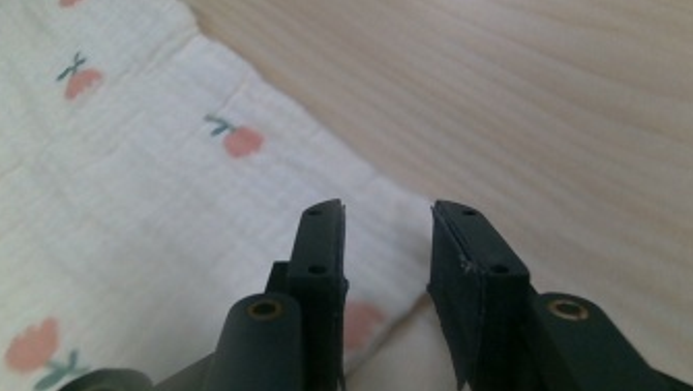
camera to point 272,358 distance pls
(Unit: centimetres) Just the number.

6.0

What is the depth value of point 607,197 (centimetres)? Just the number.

12.6

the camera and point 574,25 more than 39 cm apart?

no

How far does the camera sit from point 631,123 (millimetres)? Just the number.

136

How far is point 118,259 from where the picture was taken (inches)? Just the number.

5.7

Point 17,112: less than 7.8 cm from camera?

no

